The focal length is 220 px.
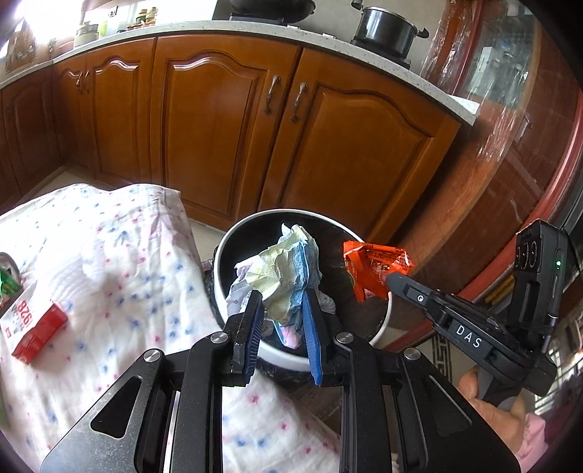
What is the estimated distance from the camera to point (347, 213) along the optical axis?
2.107ft

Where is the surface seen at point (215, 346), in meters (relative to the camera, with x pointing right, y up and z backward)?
(-0.023, -0.037, -0.070)

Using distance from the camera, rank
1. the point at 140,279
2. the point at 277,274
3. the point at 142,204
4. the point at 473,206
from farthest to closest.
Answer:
1. the point at 473,206
2. the point at 142,204
3. the point at 140,279
4. the point at 277,274

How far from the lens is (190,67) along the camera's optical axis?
0.438 meters

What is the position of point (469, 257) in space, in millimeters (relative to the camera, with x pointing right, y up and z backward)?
(485, -46, -427)

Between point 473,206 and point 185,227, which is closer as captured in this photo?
point 185,227

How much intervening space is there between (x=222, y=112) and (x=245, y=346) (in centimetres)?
60.4

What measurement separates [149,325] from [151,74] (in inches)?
27.87

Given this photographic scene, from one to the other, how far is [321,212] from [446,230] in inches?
14.51

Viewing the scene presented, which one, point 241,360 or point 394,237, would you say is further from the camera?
point 394,237

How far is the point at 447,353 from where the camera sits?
0.703 metres

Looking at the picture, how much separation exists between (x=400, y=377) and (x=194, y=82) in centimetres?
68.5

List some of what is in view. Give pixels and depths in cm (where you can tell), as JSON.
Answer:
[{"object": "floral-dotted cloth", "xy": [120, 276], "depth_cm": 18.0}, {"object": "pale speckled countertop", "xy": [321, 38]}, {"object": "black lidded pot", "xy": [386, 27]}]

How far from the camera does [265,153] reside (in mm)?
578

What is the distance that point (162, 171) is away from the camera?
0.701 m

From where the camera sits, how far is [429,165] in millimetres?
469

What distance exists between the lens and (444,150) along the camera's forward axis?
0.429 metres

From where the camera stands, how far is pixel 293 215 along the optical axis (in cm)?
28.3
